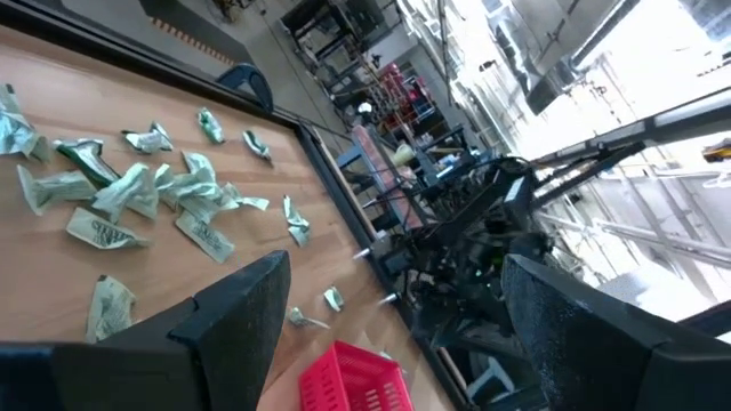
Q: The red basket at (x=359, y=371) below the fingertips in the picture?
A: Yes
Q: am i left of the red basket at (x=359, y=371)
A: No
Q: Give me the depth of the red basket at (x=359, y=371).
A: 434 mm
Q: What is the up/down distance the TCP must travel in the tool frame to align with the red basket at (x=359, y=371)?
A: 273 mm down
